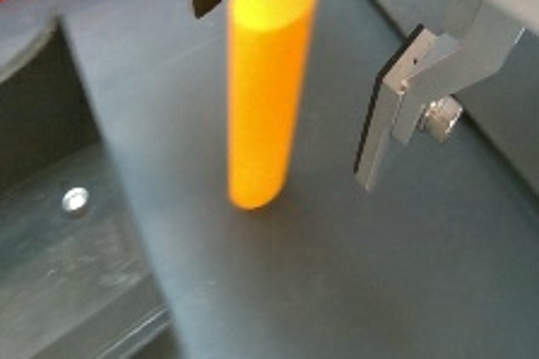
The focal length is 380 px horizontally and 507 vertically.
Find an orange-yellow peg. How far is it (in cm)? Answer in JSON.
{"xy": [273, 10], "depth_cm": 13.3}
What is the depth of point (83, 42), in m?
0.255
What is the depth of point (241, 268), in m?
0.195
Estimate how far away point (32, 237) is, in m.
0.186
